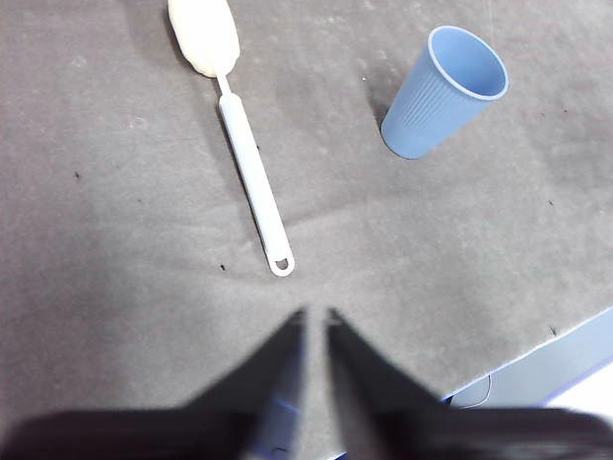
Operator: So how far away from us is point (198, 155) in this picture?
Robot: approx. 37.4 cm
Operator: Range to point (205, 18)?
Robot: approx. 38.1 cm
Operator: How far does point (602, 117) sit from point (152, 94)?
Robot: approx. 61.0 cm
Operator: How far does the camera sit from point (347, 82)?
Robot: approx. 47.8 cm
